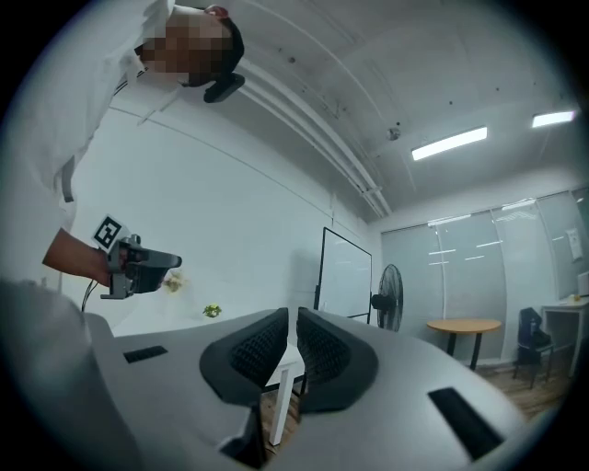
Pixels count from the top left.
**Question:** What's the z-distance of the spot at pixel (350,235) from the camera? Answer in a sentence.
**Answer:** It's roughly 2.38 metres from the lens.

**Question:** What is the depth value of the spot at pixel (283,223)? Answer in a sentence.
**Answer:** The depth is 1.47 metres.

**Question:** Range to the spot at pixel (375,186)? Answer in a sentence.
**Answer:** The depth is 2.04 metres.

**Question:** the camera and the fan at (386,308) less than 2 metres apart?
**Answer:** Yes.

